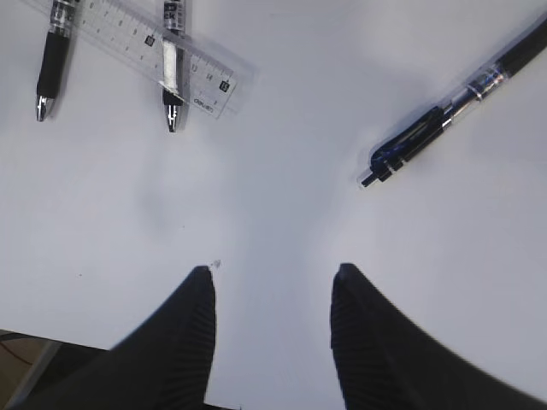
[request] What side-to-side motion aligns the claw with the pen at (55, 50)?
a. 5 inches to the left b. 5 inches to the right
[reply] a
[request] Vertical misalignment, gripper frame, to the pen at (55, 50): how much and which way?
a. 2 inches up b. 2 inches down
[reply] a
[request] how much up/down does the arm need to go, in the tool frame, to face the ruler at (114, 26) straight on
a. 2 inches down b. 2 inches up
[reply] b
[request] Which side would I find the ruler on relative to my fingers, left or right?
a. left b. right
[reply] a
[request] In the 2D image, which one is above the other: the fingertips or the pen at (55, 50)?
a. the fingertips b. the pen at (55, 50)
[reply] b
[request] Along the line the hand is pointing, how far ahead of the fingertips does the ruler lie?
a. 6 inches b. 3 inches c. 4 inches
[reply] a
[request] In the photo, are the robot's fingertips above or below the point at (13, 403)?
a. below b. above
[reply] b
